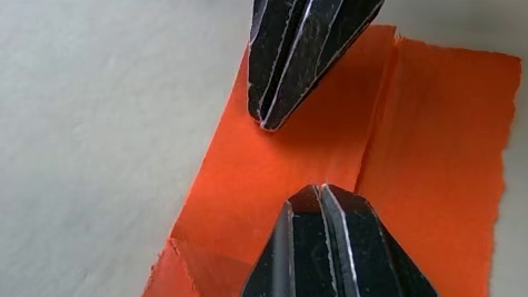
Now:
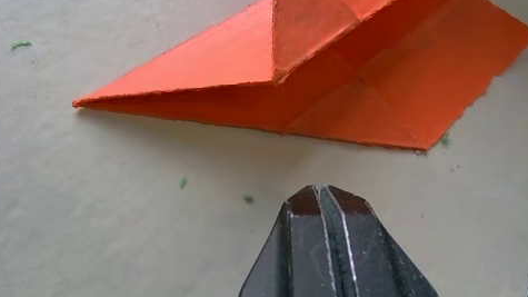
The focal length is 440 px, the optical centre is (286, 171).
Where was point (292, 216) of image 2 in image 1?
on the gripper
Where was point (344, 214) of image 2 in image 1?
on the gripper
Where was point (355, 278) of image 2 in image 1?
on the gripper
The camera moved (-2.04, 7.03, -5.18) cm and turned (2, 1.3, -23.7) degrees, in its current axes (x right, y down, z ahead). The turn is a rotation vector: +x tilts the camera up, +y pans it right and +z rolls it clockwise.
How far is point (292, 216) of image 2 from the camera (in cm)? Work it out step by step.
In image 1: it moves with the camera, so can't triangulate
Depth by eye: about 7.2 cm
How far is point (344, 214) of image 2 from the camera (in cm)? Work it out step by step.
In image 1: it moves with the camera, so can't triangulate
Depth by eye: about 7.3 cm
